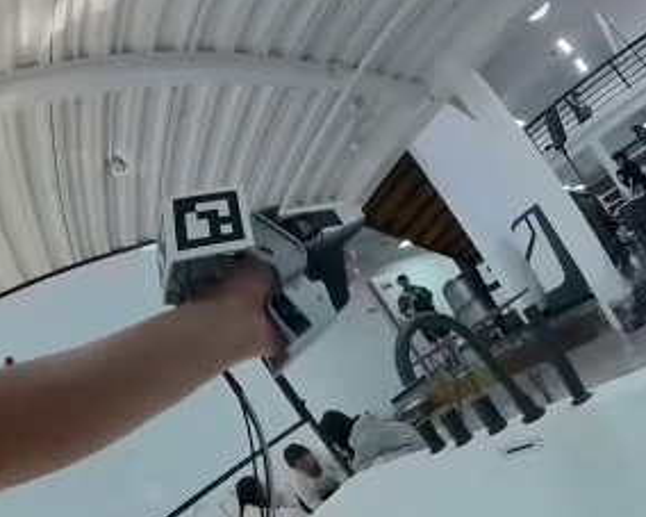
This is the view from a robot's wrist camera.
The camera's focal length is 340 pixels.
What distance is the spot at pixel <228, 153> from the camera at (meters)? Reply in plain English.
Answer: Looking through the camera, the spot at pixel <228, 153> is about 3.04 metres away.
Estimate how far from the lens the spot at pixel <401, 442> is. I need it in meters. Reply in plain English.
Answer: Measured from the camera, the spot at pixel <401, 442> is 1.88 metres away.
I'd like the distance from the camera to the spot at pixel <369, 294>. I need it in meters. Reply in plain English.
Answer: The distance between the lens and the spot at pixel <369, 294> is 5.74 metres.
